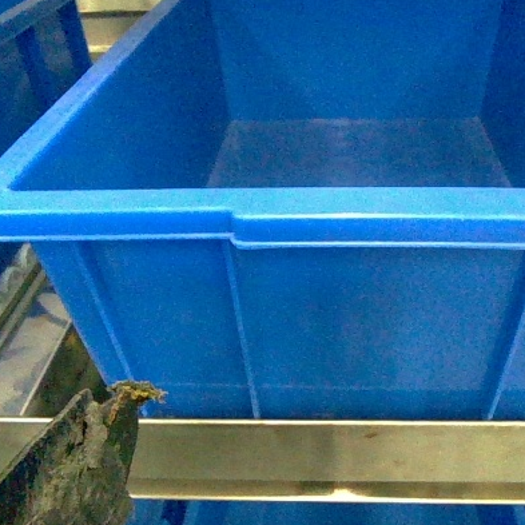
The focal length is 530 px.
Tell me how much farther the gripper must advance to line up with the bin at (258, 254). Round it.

~13cm.

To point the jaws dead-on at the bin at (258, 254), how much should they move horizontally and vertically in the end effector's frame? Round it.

3cm to the left; 3cm down.

